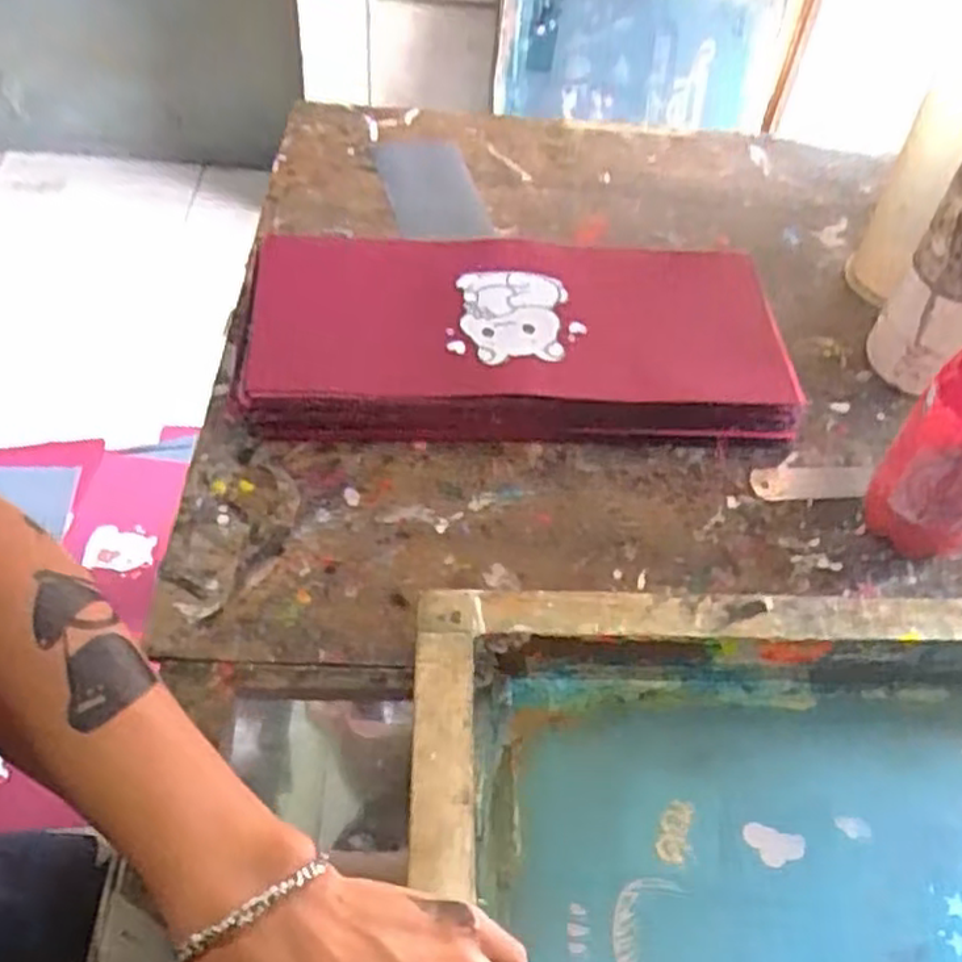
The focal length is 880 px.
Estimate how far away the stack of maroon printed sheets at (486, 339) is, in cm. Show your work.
Edge pixels: (242, 343), (787, 350)
True span ≈ 38.0 cm
Span in pixels = √((787 - 242)² + (350 - 343)²) = 545 px
Distance from the camera = focal length × true span / span in pixels = 880 × 38.0 / 545 = 61.4 cm
